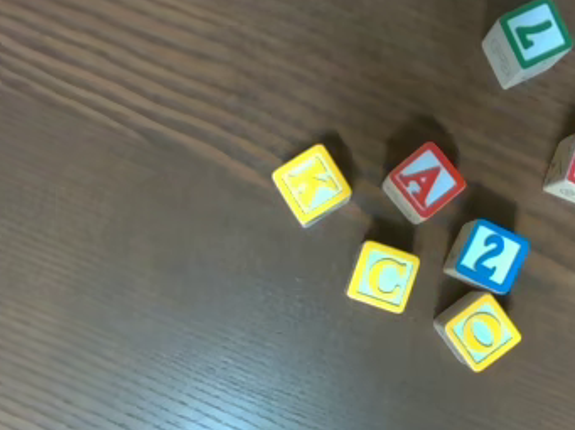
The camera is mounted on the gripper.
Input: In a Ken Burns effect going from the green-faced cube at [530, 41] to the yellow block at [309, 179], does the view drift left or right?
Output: left
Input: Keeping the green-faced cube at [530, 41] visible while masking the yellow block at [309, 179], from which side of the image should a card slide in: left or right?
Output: left
